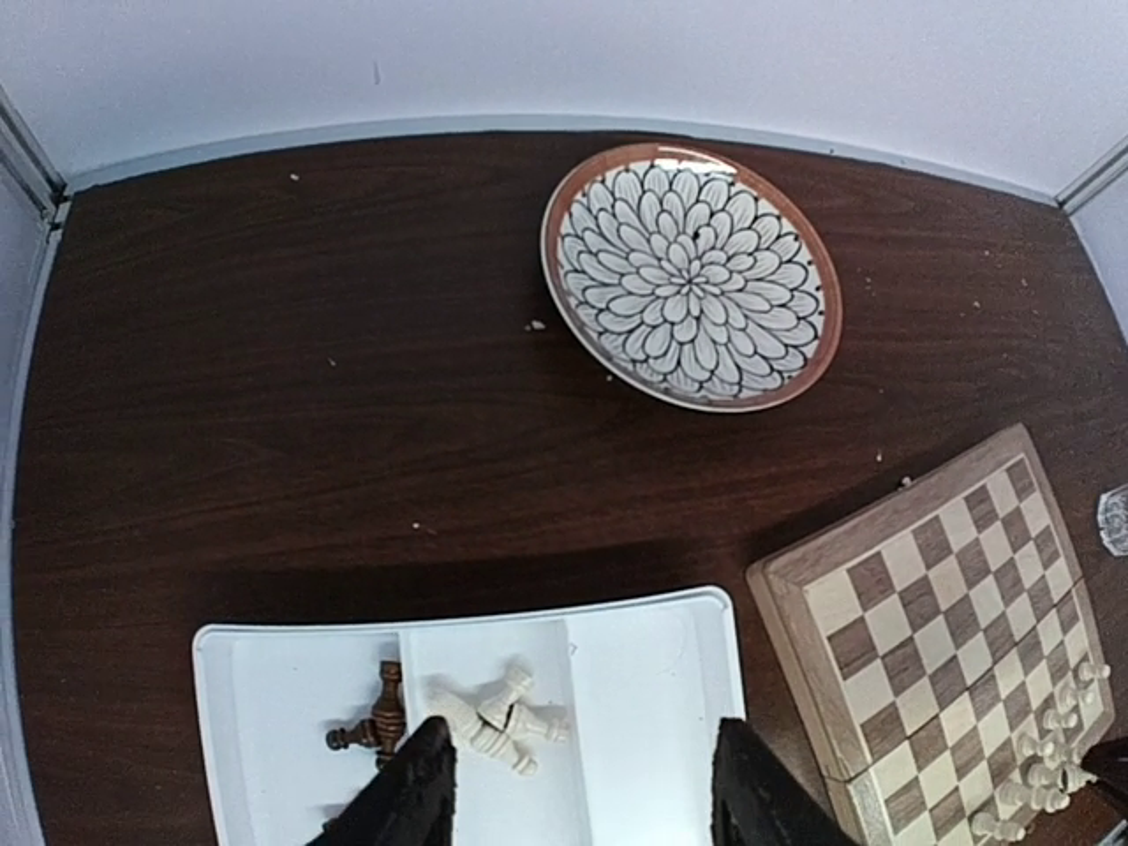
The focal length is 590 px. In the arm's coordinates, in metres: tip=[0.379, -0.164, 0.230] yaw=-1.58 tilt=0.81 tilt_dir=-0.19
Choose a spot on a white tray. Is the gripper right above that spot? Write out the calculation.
White tray: pixel (640, 670)
Spot straight below the gripper: (510, 686)
Gap right in the picture: about 0.071 m
Gap up in the picture: about 0.009 m
Picture right, in the arm's axes = (cos(yaw), sin(yaw)) = (cos(-1.58), sin(-1.58)) = (-0.009, -1.000)
Picture up, in the arm's axes = (-sin(yaw), cos(yaw)) = (1.000, -0.009)
Move = gap right * picture right + gap up * picture up = 0.071 * (-0.009, -1.000) + 0.009 * (1.000, -0.009) = (0.008, -0.071) m
Goal = tip + move = (0.379, -0.164) + (0.008, -0.071) = (0.387, -0.235) m
Length of the move = sqrt(0.008^2 + (-0.071)^2) = 0.071 m
Lined up (within 0.02 m)? 0.071 >= 0.02, so no
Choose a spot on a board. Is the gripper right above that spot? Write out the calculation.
Board: pixel (929, 624)
Spot straight below the gripper: (510, 686)
Gap right in the picture: about 0.261 m
Gap up in the picture: about 0.023 m
Picture right, in the arm's axes = (cos(yaw), sin(yaw)) = (cos(-1.58), sin(-1.58)) = (-0.009, -1.000)
Picture up, in the arm's axes = (-sin(yaw), cos(yaw)) = (1.000, -0.009)
Move = gap right * picture right + gap up * picture up = 0.261 * (-0.009, -1.000) + 0.023 * (1.000, -0.009) = (0.021, -0.261) m
Goal = tip + move = (0.379, -0.164) + (0.021, -0.261) = (0.400, -0.425) m
Length of the move = sqrt(0.021^2 + (-0.261)^2) = 0.262 m
Lined up (within 0.02 m)? 0.262 >= 0.02, so no
